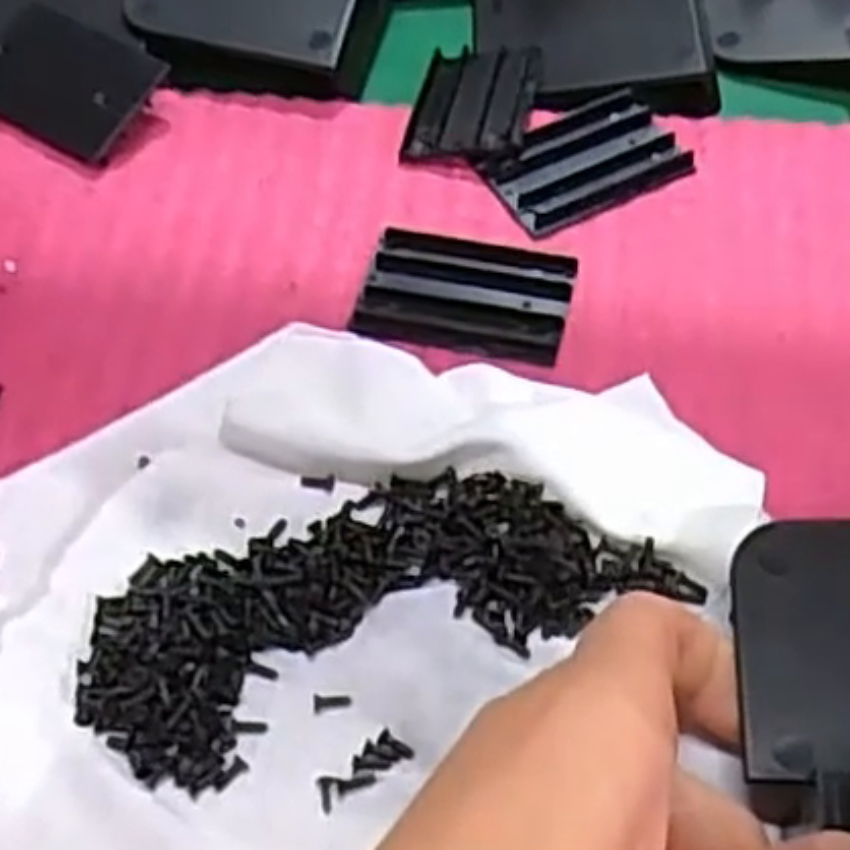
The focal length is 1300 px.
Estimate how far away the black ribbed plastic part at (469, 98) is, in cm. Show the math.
Endpoints: (413, 107), (533, 107)
Physical span: about 3.6 cm
Span in the image = 533 - 413 = 120 px
Depth = focal length * physical span / span in the image = 1300 * 3.6 / 120 = 39.0 cm
